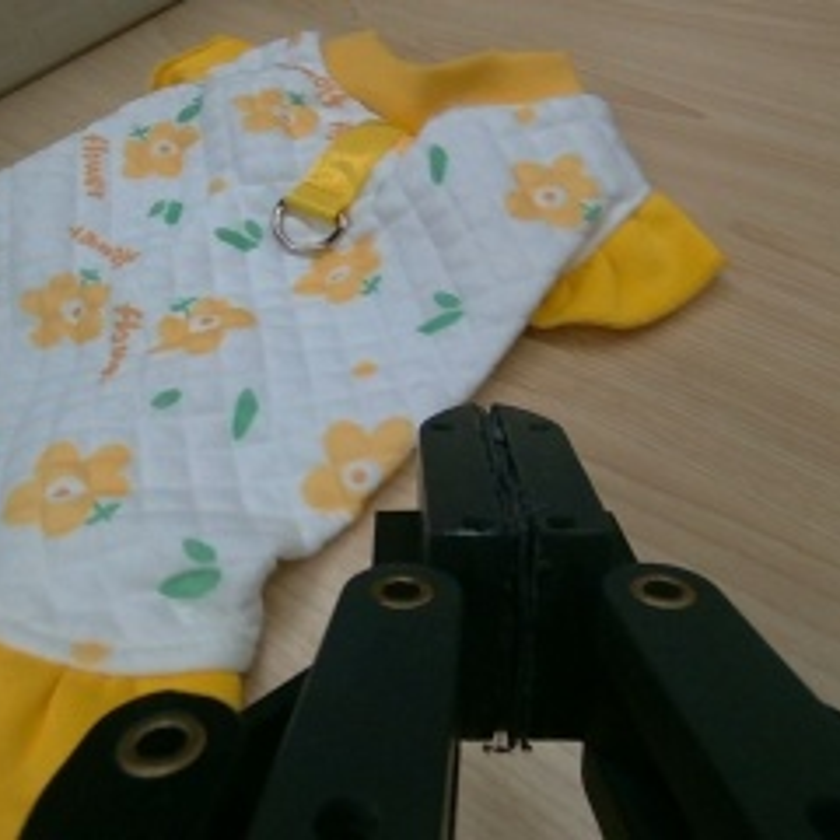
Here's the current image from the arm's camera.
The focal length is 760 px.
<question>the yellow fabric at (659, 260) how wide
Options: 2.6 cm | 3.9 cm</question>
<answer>2.6 cm</answer>
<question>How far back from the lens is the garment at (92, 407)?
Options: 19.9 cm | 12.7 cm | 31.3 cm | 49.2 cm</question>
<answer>19.9 cm</answer>
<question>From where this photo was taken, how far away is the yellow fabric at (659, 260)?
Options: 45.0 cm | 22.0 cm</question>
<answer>22.0 cm</answer>
